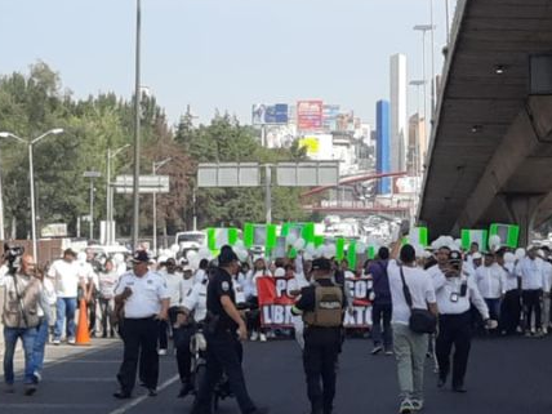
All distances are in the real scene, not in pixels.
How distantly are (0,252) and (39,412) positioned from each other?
148 feet

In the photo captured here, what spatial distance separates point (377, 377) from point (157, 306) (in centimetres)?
504

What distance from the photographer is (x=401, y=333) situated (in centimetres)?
1857

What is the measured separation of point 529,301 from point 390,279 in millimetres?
17720

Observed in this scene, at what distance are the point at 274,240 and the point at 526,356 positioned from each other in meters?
20.1

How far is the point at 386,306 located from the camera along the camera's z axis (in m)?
31.0

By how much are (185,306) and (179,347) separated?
67cm

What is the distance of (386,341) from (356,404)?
12079mm

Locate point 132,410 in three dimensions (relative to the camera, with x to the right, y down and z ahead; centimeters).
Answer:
(-159, 226, 1958)

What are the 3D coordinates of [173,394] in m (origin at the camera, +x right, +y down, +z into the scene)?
(-1.27, 2.33, 21.98)

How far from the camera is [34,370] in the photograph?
72.4 feet

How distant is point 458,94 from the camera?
57.2 metres

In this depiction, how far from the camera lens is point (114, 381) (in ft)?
80.2

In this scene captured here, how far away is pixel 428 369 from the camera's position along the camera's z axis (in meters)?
25.7

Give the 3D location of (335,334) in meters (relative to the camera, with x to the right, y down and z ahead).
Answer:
(0.62, 1.32, 18.08)

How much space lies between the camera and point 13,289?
22.3 metres

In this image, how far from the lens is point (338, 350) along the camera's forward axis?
1805cm

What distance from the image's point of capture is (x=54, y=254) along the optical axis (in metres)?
77.8
